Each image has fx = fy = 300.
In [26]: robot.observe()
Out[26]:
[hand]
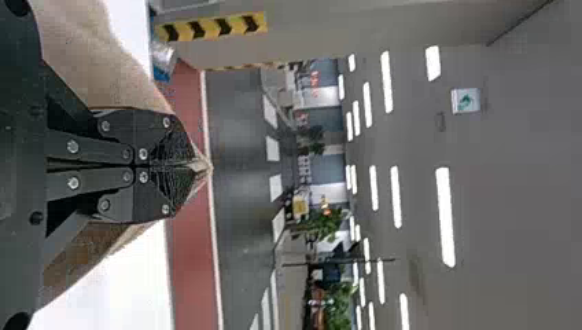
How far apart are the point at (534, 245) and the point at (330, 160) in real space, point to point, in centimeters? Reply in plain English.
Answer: The distance is about 964cm.
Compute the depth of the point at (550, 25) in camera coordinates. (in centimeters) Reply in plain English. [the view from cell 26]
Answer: Close to 198cm.
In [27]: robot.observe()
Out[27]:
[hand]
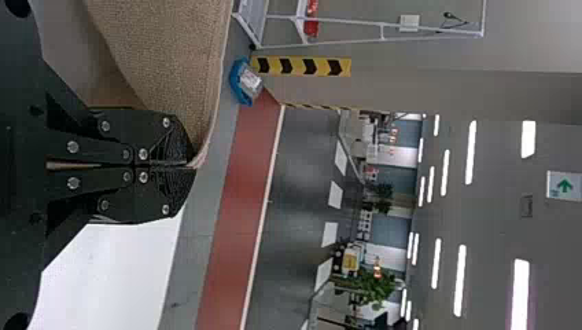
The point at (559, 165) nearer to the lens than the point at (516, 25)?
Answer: No
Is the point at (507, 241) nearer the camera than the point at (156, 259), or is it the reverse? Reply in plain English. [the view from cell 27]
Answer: The point at (156, 259) is nearer.
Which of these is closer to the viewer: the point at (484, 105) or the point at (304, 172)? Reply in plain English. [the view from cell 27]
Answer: Should be the point at (484, 105).
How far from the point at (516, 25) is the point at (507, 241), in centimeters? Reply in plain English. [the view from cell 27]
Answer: Roughly 297cm.
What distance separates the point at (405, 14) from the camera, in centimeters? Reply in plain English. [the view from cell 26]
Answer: 205cm, roughly.
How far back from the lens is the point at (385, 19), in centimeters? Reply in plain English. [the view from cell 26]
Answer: It's about 210cm away.
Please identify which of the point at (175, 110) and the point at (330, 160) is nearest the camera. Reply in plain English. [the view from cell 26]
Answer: Closer: the point at (175, 110)
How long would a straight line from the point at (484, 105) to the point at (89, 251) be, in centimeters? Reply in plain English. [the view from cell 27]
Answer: About 264cm apart.
